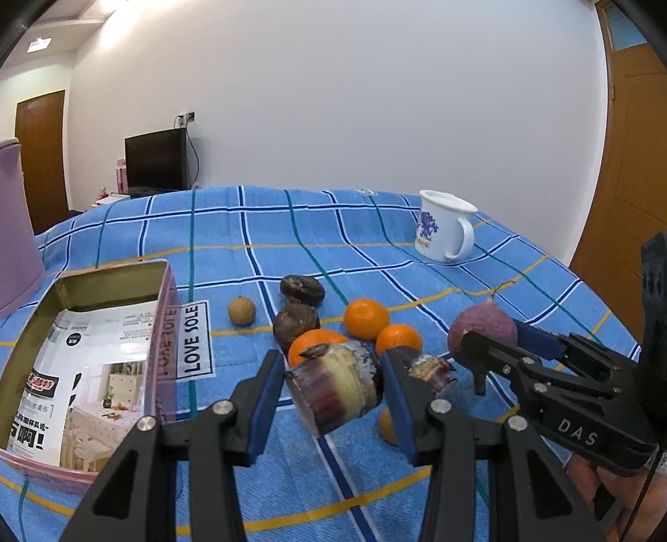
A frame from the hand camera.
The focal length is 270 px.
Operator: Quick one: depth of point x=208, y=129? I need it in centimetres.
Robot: 140.7cm.
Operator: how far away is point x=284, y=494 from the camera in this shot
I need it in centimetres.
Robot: 10.3cm.
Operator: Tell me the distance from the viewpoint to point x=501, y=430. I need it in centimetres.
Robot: 6.0cm.
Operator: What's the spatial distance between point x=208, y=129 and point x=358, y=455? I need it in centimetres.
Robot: 183.2cm.
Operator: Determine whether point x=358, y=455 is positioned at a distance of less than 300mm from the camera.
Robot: Yes.
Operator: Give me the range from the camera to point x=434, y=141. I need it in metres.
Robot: 1.097m.
